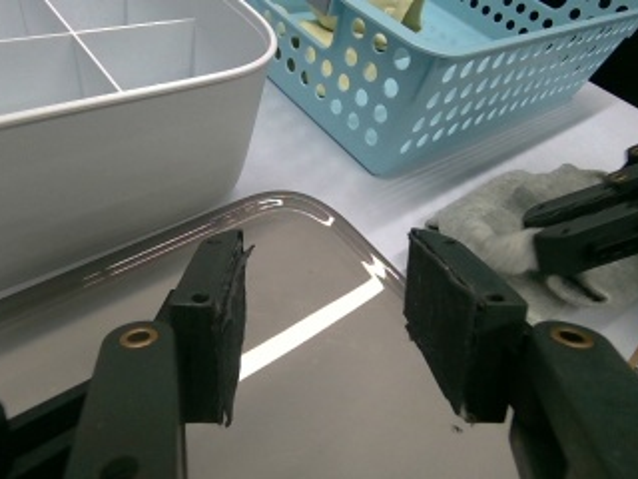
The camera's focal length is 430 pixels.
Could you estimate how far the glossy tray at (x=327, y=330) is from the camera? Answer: approx. 18.1cm
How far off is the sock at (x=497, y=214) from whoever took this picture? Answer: approx. 24.1cm
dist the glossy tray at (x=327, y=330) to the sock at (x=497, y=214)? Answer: approx. 12.1cm
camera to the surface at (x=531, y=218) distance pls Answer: approx. 21.7cm
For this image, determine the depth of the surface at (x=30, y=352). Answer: approx. 14.1cm
